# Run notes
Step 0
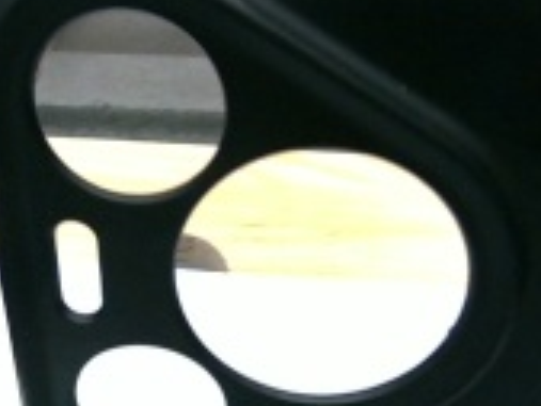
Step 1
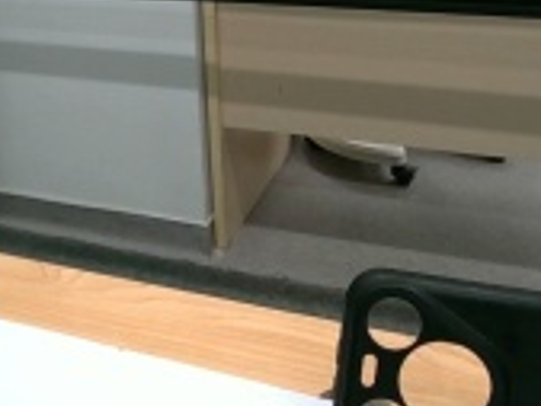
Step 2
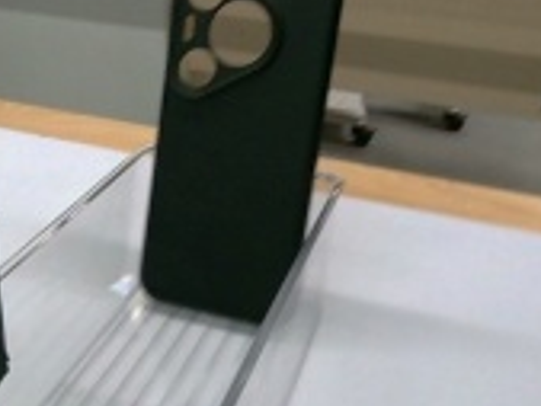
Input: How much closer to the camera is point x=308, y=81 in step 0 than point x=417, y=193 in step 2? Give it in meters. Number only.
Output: 0.45
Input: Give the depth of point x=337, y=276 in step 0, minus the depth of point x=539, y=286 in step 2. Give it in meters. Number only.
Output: -0.13
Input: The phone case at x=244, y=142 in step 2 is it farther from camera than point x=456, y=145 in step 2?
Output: no
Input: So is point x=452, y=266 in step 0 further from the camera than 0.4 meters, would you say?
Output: no
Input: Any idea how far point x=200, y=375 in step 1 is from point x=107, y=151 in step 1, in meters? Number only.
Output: 1.29
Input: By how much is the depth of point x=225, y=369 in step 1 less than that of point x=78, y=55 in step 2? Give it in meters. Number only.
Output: 1.21
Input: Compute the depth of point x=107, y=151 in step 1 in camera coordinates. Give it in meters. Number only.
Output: 1.64
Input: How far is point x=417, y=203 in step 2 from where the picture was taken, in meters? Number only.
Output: 0.49
